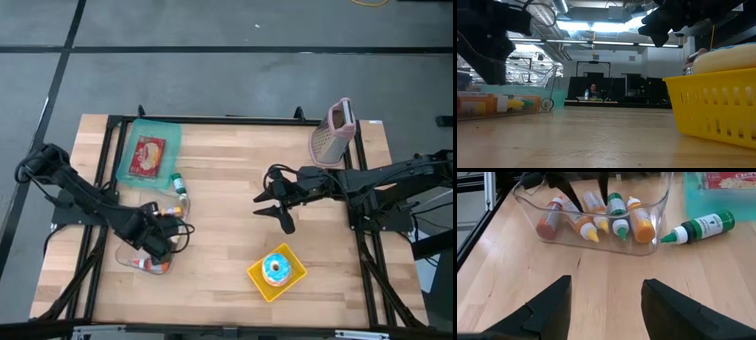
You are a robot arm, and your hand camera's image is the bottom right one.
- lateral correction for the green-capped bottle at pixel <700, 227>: Right
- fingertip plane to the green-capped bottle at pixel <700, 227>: 254 mm
